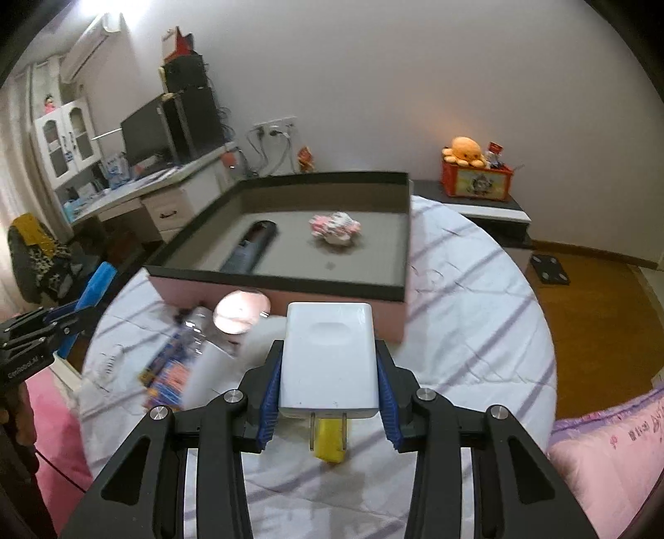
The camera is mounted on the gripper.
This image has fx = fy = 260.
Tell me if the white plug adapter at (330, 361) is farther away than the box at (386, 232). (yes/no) No.
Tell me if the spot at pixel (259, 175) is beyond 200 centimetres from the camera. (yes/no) No.
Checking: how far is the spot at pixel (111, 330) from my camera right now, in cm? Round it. 25 centimetres.
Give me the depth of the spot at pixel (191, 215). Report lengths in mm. 987 millimetres.
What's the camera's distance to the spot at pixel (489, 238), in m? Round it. 0.28 metres.
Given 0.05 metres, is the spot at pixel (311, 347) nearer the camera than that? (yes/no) No.
